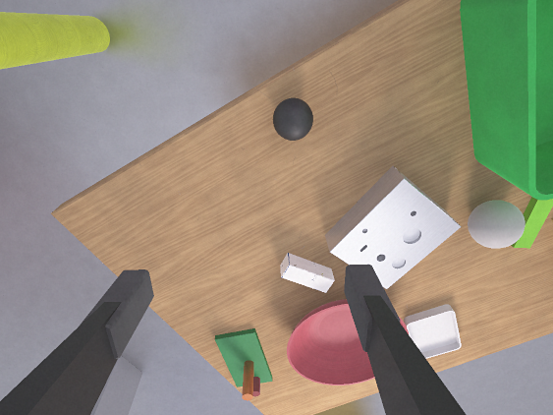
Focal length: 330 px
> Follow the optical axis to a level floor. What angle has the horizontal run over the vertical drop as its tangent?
28°
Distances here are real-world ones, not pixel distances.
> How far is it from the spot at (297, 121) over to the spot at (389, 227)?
16.1 cm
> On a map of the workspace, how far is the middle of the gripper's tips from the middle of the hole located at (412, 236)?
22.0 cm
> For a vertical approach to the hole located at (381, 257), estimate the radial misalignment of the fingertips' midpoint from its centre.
21.9 cm
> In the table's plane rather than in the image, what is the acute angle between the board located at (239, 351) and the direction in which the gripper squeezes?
79°
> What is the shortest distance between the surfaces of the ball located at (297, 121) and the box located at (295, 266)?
15.3 cm
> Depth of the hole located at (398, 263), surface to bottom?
0.3 cm
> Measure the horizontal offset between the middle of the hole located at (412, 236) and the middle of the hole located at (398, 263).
4.0 cm
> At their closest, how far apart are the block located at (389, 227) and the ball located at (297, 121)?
10.6 cm
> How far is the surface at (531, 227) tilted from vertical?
90°
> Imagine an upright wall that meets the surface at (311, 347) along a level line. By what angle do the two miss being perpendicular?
33°
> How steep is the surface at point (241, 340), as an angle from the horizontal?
1°
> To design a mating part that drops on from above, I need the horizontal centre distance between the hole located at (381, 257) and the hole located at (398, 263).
2.5 cm
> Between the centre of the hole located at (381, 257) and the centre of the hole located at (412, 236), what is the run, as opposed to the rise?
4.3 cm
